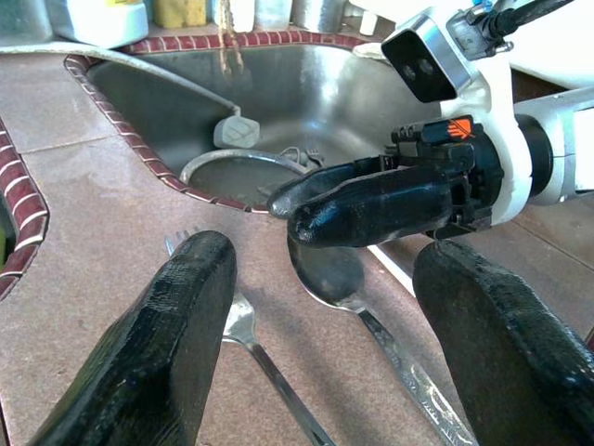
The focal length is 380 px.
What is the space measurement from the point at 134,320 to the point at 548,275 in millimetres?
237

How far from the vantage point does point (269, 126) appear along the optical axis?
60.0 centimetres

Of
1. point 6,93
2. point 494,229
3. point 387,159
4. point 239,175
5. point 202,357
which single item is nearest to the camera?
point 202,357

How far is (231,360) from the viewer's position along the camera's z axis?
0.151 m

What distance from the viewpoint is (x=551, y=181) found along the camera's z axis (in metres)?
0.194

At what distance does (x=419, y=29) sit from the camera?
0.583ft

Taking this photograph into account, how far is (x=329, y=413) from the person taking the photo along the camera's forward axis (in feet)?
0.462

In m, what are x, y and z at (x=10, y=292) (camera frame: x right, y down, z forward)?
(-0.126, 0.031, 0.161)

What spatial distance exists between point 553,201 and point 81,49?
423 millimetres

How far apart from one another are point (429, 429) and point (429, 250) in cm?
8.7

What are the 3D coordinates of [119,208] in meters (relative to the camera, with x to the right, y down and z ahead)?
(-0.102, -0.007, 0.211)

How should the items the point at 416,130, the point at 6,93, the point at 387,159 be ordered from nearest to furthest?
the point at 416,130 → the point at 387,159 → the point at 6,93

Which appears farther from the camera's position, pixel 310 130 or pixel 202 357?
pixel 310 130

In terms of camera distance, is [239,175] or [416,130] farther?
[239,175]

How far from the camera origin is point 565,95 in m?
0.200

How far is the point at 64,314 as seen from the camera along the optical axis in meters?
0.156

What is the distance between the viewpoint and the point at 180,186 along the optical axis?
235 mm

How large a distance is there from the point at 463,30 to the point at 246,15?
0.404 meters

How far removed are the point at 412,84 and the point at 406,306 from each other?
12.1 centimetres

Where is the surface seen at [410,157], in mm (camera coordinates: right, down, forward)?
(58, -33, 197)

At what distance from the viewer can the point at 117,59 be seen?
15.46 inches

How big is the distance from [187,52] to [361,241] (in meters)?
0.410

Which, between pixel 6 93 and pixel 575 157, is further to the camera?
pixel 6 93
